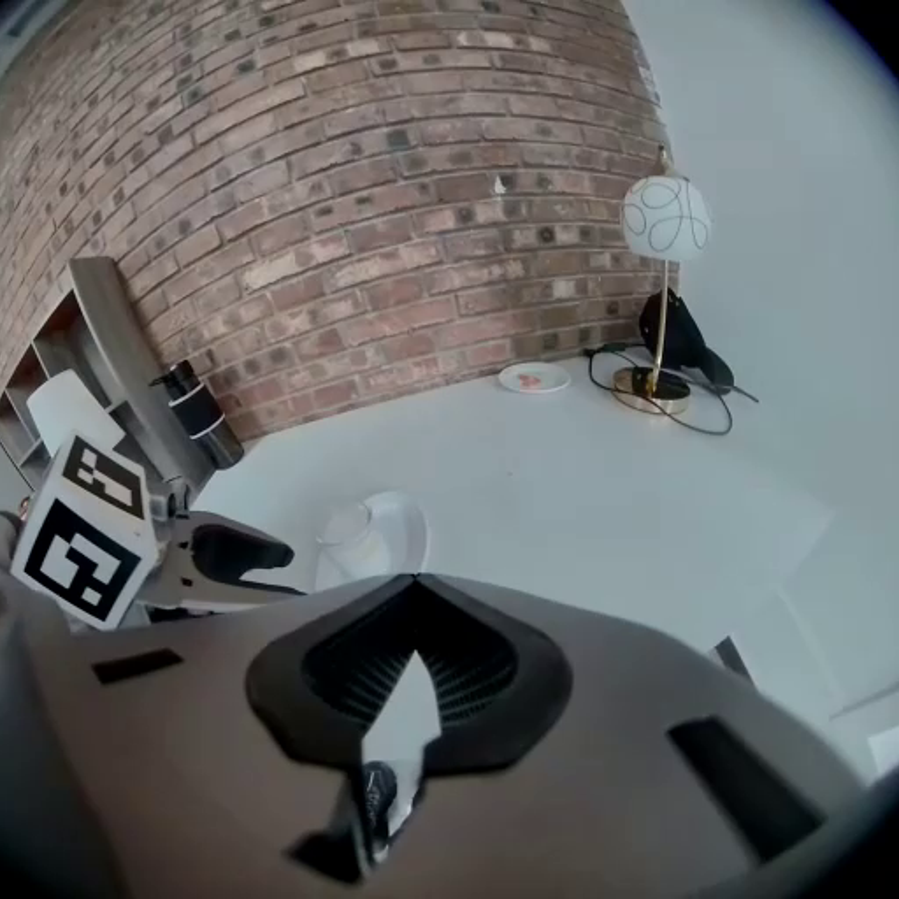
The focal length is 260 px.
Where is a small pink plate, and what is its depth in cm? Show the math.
Pixel: (534, 378)
Edges: (497, 377), (568, 377)
Span in the image = 568 - 497 = 71 px
True span ≈ 15.1 cm
Distance = focal length * true span / span in the image = 260 * 15.1 / 71 = 55.3 cm
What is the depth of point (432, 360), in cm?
57.2
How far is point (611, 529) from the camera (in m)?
0.241
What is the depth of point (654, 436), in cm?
32.4
